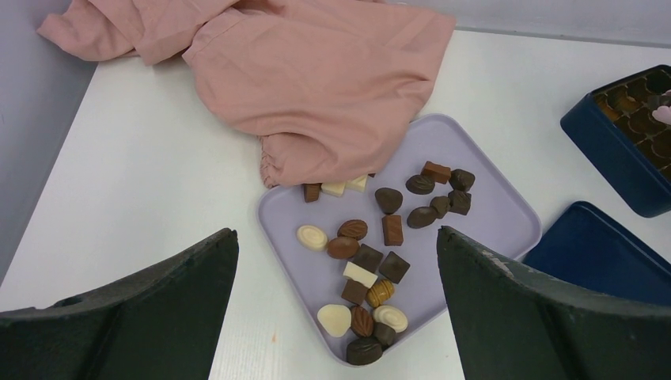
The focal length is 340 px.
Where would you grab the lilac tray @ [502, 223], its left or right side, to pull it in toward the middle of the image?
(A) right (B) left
(B)

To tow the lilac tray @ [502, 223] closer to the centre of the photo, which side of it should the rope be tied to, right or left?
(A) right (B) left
(B)

